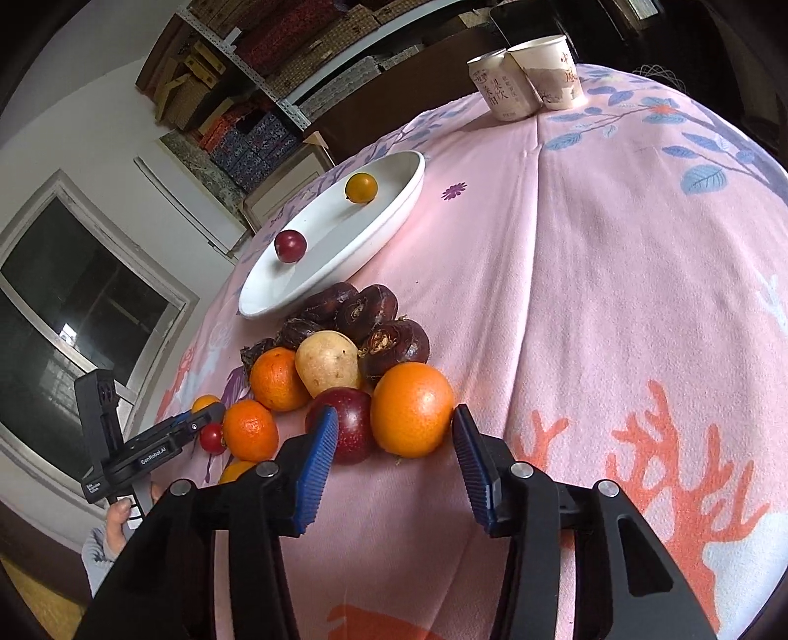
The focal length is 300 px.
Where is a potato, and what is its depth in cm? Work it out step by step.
Pixel: (328, 366)
Edge pixels: (296, 369), (357, 356)
Span in pixels = √((357 − 296)² + (369 − 356)²) = 62 px
Real span ≈ 3.5 cm
Depth = focal length × real span / span in pixels = 300 × 3.5 / 62 = 16.9 cm
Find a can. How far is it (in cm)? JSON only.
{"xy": [498, 89], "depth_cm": 24.5}
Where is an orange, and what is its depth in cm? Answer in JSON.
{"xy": [412, 415], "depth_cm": 11.0}
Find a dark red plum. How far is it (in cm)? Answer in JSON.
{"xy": [345, 429], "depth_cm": 12.5}
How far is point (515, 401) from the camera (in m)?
0.115
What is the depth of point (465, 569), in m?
0.085
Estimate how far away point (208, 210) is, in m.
1.294
